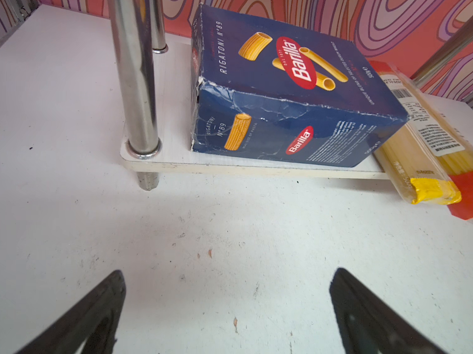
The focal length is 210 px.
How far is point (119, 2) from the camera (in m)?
0.100
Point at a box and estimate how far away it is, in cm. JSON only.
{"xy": [291, 99], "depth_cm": 16.8}
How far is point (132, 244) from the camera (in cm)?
20.9
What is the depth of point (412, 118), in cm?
31.0
